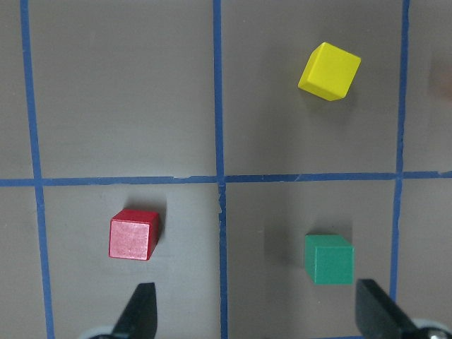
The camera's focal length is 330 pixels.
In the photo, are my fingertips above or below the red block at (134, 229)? below
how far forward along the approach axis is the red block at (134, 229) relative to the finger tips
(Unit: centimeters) 22.4
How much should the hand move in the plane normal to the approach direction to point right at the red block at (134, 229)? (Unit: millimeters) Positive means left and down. (125, 37)
